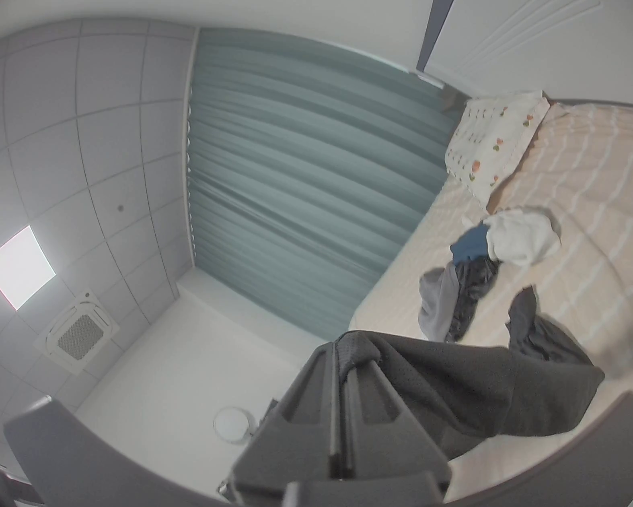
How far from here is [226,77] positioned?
4.734ft

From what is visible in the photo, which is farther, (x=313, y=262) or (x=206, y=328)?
(x=206, y=328)

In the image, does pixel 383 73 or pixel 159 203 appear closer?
pixel 383 73

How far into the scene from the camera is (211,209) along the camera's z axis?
2.462m

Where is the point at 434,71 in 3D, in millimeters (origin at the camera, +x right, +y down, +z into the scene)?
(558, -873, 681)

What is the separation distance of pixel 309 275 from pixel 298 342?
49.75 inches

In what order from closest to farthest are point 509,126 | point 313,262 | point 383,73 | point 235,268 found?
point 509,126, point 383,73, point 313,262, point 235,268

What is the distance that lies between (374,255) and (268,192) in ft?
4.022

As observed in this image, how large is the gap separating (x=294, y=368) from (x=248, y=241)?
2.093m

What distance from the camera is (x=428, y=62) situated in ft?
2.009

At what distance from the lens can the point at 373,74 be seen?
1116 mm

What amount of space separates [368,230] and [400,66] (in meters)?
1.344

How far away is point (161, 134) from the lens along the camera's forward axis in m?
1.672

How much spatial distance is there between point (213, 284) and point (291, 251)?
180.6 cm

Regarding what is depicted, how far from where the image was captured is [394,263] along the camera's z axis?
1.501m

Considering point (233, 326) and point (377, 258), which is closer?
point (377, 258)

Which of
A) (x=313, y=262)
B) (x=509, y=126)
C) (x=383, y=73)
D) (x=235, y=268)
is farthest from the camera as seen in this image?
(x=235, y=268)

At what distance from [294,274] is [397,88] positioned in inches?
85.19

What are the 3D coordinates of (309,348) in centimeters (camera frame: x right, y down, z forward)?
(-12.7, 143.4, 302.4)

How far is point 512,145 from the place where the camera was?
16.66 inches

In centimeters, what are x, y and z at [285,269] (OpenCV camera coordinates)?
(-38.0, 19.7, 256.1)

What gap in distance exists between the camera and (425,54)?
1.817 feet

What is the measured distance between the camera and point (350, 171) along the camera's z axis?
1.599 m
